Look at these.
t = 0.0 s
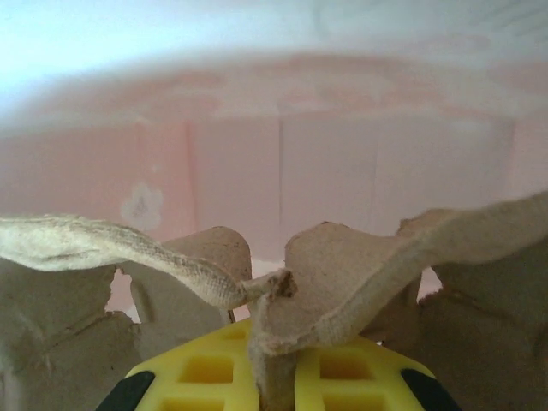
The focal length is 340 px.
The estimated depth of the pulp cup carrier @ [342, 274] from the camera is 2.9 inches.
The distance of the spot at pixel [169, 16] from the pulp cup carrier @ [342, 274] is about 9.0 inches.
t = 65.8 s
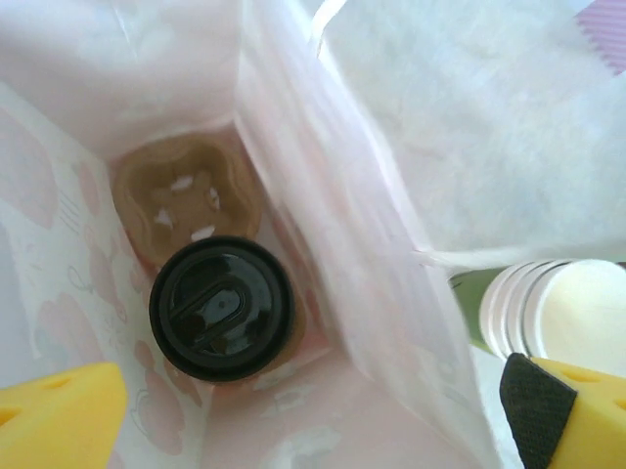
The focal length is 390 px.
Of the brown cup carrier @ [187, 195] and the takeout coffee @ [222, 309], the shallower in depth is the takeout coffee.
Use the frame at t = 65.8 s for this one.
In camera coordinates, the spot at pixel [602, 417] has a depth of 2.5 inches.
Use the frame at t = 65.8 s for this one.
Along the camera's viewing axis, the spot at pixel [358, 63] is 15.8 inches out.
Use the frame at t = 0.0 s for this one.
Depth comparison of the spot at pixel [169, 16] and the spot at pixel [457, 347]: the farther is the spot at pixel [169, 16].
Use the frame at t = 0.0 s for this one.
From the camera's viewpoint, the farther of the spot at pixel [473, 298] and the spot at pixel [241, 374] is the spot at pixel [473, 298].
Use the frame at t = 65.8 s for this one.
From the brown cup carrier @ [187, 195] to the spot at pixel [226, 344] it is 6.6 inches.
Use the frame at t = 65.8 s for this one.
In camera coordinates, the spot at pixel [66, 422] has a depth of 2.9 inches.
